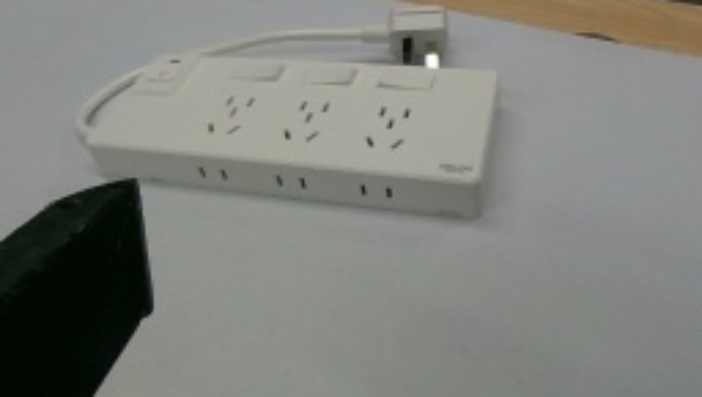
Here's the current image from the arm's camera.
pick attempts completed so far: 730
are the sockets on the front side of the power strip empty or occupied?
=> empty
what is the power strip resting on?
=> the power strip is resting on a pale white-grey surface.
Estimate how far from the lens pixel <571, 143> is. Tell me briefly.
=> Roughly 11.9 in from the viewpoint.
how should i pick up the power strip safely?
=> grip it by its plastic body rather than pulling on the cord, and keep anything metal out of the slots.
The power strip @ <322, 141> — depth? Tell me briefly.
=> It's about 11.5 in away.
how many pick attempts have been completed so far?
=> 730 pick attempts
